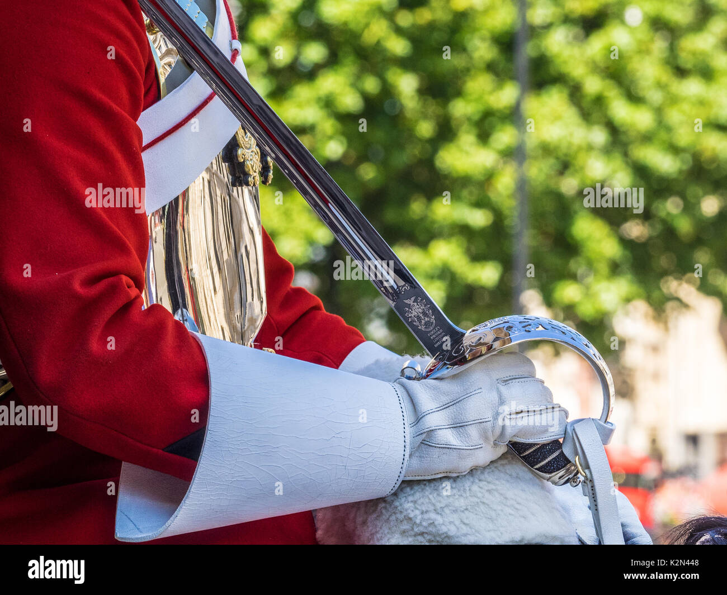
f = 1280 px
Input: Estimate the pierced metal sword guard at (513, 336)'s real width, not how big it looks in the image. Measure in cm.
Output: 9.1 cm
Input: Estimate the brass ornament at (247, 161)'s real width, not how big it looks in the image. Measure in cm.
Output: 3.0 cm
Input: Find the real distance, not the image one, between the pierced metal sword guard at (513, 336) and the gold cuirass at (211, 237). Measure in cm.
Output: 27.5 cm
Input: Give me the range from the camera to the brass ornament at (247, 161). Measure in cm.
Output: 103.8 cm
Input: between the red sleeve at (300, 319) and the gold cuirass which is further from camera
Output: the red sleeve
